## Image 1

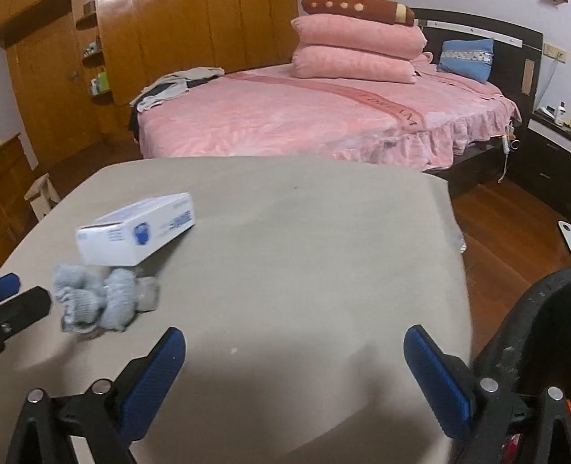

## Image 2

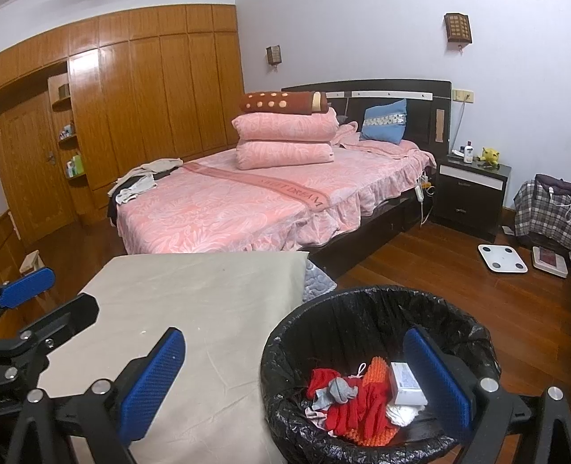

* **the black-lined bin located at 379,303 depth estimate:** 465 mm
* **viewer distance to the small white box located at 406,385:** 336 mm
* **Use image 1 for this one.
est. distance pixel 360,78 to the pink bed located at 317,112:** 624 mm
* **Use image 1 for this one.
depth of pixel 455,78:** 1243 mm
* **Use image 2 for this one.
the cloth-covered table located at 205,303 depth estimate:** 511 mm
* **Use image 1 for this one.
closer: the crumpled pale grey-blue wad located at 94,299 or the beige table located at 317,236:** the crumpled pale grey-blue wad
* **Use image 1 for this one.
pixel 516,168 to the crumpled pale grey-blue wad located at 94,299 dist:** 1852 mm
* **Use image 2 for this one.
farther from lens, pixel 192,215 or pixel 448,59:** pixel 448,59
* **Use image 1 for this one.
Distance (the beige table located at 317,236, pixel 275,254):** 39 mm
